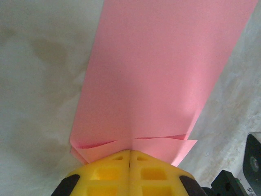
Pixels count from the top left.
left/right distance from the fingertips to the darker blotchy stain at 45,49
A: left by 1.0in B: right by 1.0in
A
